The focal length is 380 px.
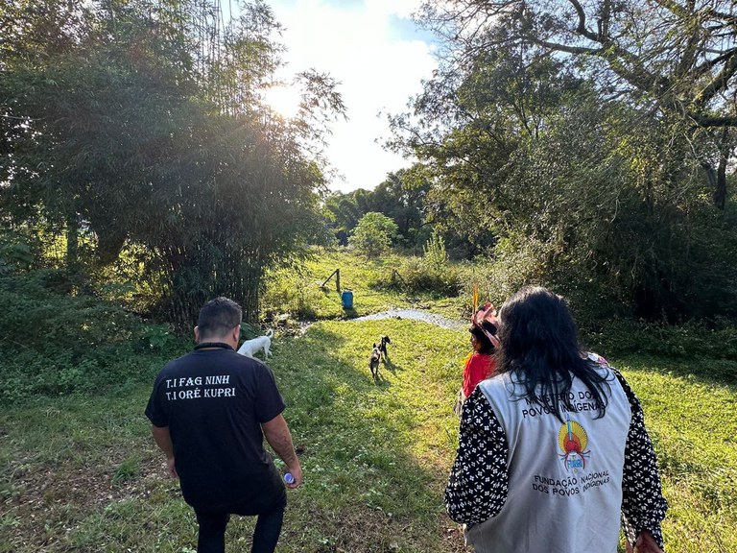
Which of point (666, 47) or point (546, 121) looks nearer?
point (666, 47)

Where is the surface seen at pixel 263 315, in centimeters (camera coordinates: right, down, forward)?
(-225, 83, 817)

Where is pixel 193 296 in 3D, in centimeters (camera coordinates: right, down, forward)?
(-284, 32, 619)

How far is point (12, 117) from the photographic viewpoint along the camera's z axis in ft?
16.5

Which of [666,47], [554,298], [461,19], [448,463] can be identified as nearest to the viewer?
[554,298]

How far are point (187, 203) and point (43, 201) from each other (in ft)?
6.03

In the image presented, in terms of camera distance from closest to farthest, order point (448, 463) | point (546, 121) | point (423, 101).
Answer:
1. point (448, 463)
2. point (546, 121)
3. point (423, 101)

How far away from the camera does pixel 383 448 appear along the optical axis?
3.24 m

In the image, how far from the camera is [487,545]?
1.17 meters

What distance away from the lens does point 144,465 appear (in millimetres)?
2926

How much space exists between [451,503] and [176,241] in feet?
19.6

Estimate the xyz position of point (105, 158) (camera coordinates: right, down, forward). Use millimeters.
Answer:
(-3390, -1513, 4918)

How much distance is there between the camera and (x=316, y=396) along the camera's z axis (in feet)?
13.9

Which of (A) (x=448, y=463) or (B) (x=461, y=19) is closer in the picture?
(A) (x=448, y=463)

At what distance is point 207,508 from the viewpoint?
151cm

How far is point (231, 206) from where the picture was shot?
6051 mm

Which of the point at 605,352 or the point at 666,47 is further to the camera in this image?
the point at 605,352

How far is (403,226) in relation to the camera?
29.9m

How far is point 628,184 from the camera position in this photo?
5656mm

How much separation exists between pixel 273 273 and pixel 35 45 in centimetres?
482

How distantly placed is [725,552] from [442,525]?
1.48 m

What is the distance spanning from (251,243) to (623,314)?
6.90 meters

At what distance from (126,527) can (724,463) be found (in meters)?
4.19
